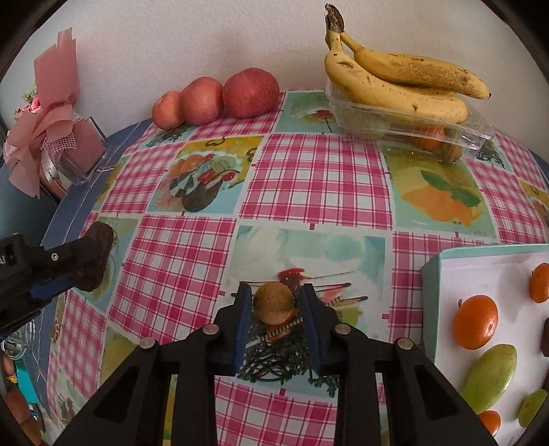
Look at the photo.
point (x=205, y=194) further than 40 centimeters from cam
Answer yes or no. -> no
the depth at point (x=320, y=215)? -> 15.7 centimeters
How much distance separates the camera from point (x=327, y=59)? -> 13.6 centimeters
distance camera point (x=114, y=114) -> 36.2 centimeters
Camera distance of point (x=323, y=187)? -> 16.8 centimeters
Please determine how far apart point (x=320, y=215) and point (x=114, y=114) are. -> 58.0 centimeters
